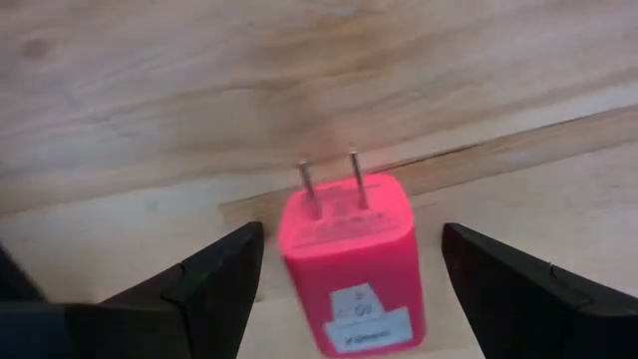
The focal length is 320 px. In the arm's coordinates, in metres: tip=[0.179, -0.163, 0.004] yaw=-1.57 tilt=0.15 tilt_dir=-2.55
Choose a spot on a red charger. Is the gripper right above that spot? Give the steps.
Red charger: at (351, 261)
Spot straight below the gripper: (350, 238)
Error right in the image ~ -0.005 m
Error up in the image ~ 0.017 m, after correcting for the viewing angle (in raw pixels, the point is below the landing spot)
Image right, in the arm's axes = (cos(yaw), sin(yaw)) = (cos(-1.57), sin(-1.57)) = (0.001, -1.000)
Image up, in the arm's axes = (-sin(yaw), cos(yaw)) = (1.000, 0.001)
Move = error right * image right + error up * image up = -0.005 * (0.001, -1.000) + 0.017 * (1.000, 0.001) = (0.017, 0.005) m
Goal = tip + move = (0.179, -0.163) + (0.017, 0.005) = (0.196, -0.158) m
Distance to move = sqrt(0.017**2 + 0.005**2) = 0.018 m
Lined up (within 0.02 m)? 0.018 < 0.02, so yes
